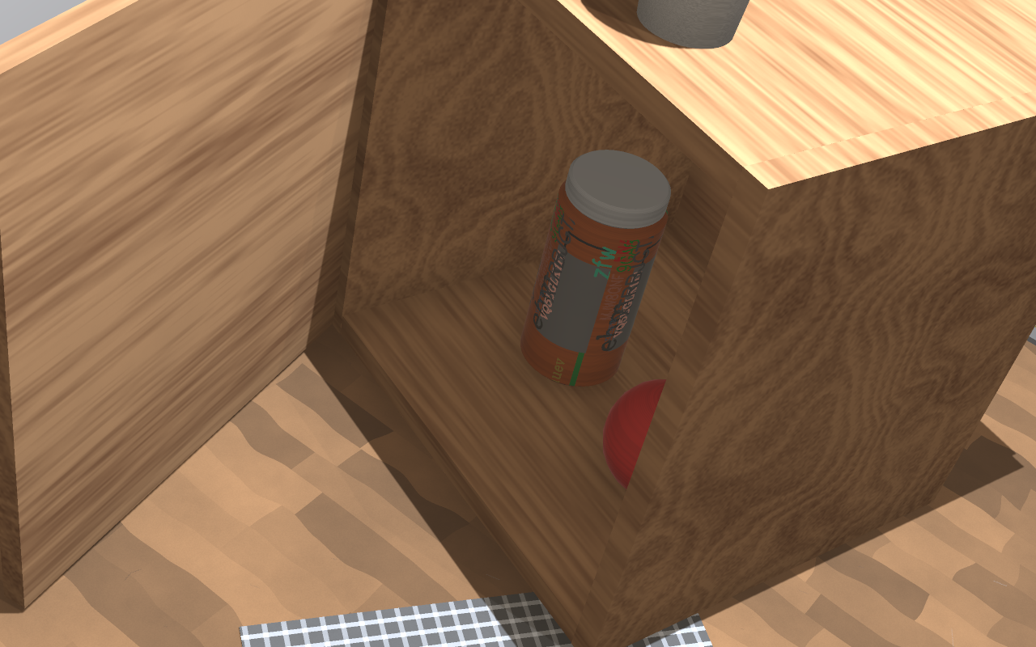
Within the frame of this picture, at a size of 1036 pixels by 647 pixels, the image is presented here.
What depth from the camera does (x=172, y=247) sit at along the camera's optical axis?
0.715 meters

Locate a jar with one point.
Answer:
(595, 267)

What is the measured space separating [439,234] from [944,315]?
1.130 feet

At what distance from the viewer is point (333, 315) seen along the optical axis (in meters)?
0.954

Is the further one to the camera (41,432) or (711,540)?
(711,540)

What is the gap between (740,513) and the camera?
2.546 ft

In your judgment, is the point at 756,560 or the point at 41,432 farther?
the point at 756,560

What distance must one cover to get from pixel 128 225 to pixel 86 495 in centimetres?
16.8

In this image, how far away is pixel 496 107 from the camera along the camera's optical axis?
2.947ft

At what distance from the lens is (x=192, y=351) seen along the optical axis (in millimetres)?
788

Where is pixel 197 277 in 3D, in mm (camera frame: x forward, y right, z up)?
(754, -171, 24)

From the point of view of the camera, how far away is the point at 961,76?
682 mm

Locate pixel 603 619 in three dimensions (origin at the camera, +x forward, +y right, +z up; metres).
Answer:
(0.767, 0.046, -0.161)

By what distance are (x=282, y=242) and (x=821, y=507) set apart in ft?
1.163

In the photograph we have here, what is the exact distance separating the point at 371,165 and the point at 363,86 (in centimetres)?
5.7

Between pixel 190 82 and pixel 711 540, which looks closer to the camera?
pixel 190 82

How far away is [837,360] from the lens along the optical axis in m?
0.718

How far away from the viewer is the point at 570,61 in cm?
90.9
